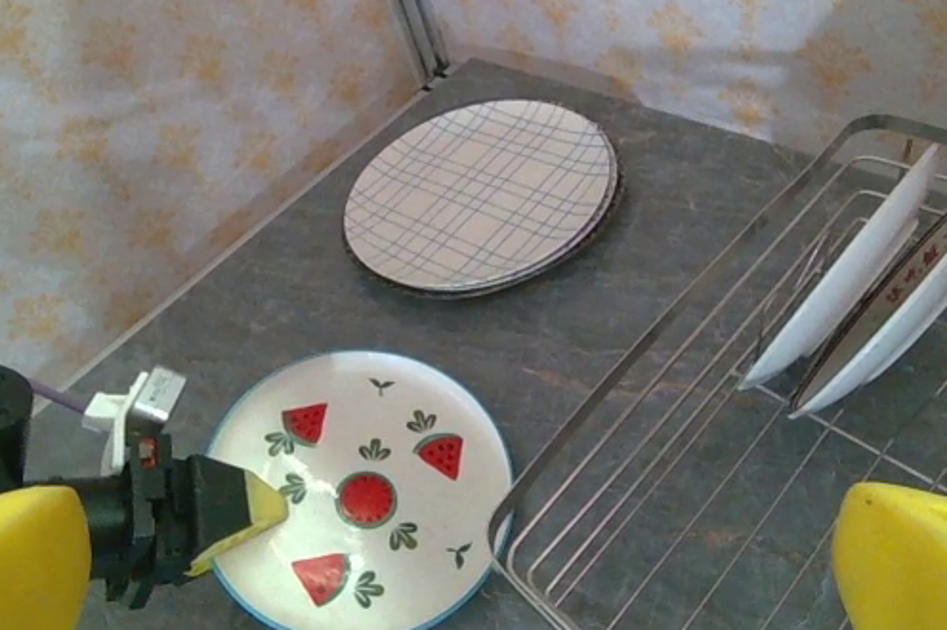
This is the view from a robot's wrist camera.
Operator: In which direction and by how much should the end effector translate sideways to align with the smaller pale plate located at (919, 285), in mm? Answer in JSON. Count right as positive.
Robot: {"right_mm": 228}
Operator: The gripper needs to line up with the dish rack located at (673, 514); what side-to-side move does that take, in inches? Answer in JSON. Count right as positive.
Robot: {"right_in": 5.3}
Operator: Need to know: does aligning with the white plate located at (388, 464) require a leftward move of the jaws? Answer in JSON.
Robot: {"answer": true}
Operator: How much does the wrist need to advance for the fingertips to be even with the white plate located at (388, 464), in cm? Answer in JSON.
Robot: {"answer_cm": 32.4}
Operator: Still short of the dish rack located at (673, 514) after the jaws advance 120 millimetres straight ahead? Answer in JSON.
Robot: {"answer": true}
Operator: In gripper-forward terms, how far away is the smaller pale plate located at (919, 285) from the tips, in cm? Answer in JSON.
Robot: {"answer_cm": 25.2}
